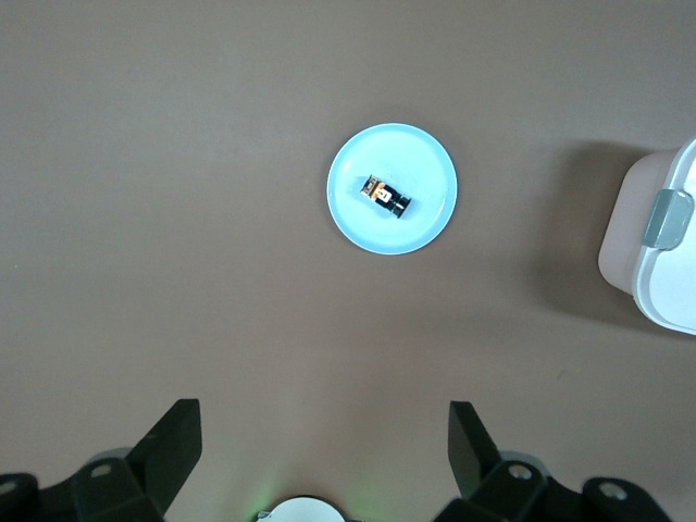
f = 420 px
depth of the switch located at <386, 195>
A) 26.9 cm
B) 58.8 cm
B)
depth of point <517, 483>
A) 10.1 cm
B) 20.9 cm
A)
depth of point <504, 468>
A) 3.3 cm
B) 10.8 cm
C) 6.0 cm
B)
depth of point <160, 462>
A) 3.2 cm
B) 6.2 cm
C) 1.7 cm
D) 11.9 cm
D)
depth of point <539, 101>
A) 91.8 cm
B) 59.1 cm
B)
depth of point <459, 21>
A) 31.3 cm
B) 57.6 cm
B)
